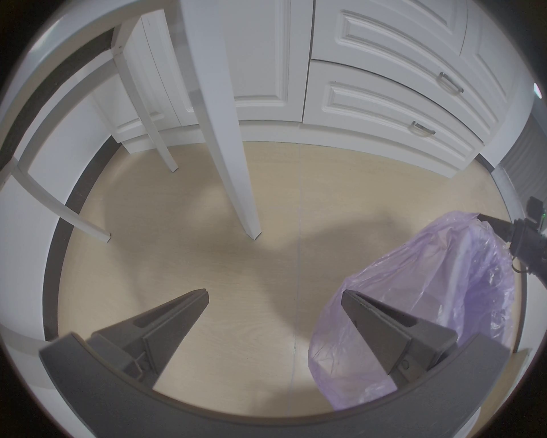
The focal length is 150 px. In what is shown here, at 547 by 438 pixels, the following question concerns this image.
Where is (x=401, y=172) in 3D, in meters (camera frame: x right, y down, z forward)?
(0.467, -0.175, 0.419)

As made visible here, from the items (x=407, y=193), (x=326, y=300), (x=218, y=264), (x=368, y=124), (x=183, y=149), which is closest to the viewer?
(x=326, y=300)

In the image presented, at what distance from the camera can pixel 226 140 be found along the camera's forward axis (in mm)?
115

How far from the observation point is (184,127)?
0.415 m

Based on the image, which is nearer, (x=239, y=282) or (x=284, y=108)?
(x=239, y=282)

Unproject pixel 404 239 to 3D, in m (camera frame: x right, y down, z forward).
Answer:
(0.350, 0.053, 0.311)

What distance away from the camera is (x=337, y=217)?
1.127ft

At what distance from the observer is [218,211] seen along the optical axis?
0.354 m

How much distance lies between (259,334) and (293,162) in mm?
446

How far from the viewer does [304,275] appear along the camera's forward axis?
0.941 feet

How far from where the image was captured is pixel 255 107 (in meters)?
0.353

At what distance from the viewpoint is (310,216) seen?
1.135 ft

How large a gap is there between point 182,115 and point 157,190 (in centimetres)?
25.6

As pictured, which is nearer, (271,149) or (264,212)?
(264,212)

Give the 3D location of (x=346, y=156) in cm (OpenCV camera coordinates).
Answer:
(24.4, -21.1, 44.1)

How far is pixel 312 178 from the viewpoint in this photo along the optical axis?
399mm

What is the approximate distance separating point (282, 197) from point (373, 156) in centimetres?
38.9

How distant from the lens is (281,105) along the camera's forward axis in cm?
34.4

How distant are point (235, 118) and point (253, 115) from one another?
0.354 metres

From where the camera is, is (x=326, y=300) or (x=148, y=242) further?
(x=148, y=242)

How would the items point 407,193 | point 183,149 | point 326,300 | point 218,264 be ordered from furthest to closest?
point 183,149
point 407,193
point 218,264
point 326,300

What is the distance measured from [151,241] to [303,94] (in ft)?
1.814

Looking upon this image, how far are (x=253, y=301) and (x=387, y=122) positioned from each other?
0.598 meters
